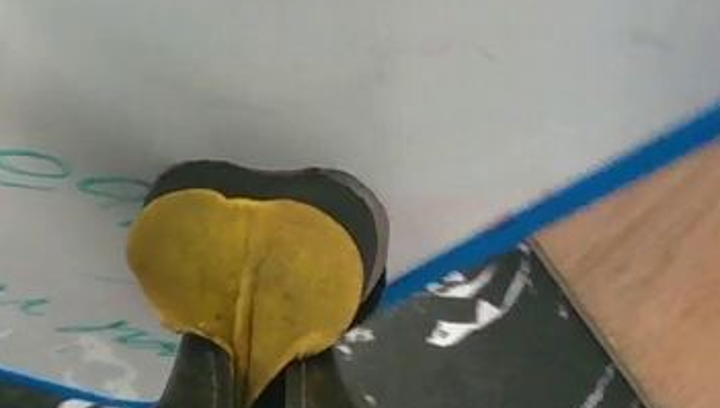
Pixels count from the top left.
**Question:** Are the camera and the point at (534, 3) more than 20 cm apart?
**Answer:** No.

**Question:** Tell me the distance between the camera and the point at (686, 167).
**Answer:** 25.5 cm.

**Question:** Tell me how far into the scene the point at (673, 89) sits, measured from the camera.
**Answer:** 10.8 cm.

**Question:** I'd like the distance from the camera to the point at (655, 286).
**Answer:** 26.1 cm.

